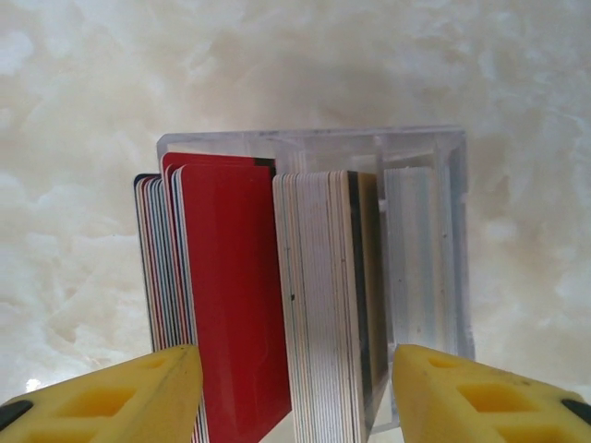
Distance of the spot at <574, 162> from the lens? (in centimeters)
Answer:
17.9
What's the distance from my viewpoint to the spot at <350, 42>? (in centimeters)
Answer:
16.5
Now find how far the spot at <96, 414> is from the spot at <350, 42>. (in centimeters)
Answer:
16.6
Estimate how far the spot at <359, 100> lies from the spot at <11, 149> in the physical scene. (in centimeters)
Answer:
15.5
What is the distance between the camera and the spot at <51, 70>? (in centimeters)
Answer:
15.5
